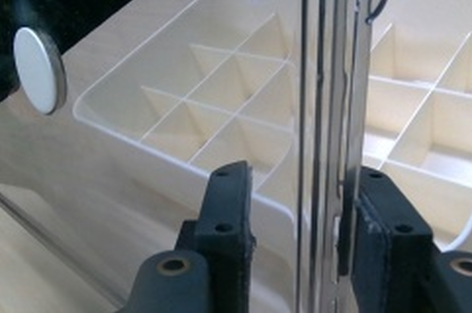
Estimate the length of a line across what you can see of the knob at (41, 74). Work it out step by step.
True span ≈ 4.1 cm
Endpoints: (29, 27), (51, 113)
Apparent span = √((51 - 29)² + (113 - 27)²) = 89 px
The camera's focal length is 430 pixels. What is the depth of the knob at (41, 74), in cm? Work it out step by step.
Distance from the camera = focal length · true span / apparent span = 430 · 4.1 / 89 = 19.8 cm
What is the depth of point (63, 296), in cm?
30.5
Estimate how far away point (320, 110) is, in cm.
7.6
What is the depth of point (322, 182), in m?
0.08
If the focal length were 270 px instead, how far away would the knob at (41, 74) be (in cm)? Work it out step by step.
Distance from the camera = focal length · true span / apparent span = 270 · 4.1 / 89 = 12.4 cm
